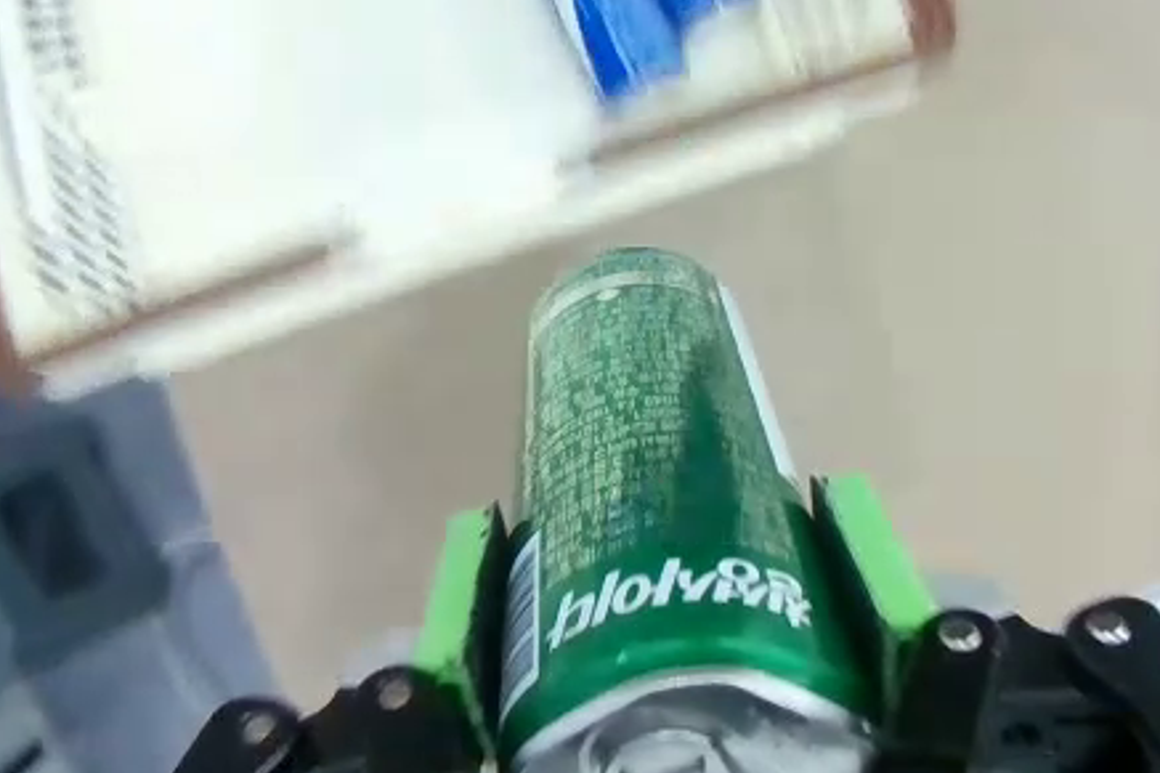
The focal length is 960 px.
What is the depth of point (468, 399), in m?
0.520
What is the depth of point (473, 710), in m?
0.109
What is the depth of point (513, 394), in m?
0.522
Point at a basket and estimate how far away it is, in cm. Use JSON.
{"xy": [245, 46], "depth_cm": 50.8}
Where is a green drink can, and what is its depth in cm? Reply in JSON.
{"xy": [680, 729], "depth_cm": 10.3}
